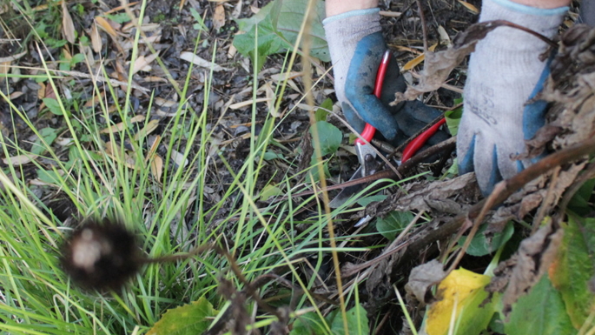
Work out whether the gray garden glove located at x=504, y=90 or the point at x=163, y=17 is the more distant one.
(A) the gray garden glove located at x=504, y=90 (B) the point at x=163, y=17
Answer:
(B)
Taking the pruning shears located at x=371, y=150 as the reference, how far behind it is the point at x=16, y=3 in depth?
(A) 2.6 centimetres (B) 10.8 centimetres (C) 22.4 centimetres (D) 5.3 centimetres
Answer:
(C)
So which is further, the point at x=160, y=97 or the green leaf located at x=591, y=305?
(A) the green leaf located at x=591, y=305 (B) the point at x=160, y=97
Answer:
(B)
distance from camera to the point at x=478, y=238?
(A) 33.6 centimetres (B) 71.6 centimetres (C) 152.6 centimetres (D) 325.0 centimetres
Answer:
(B)
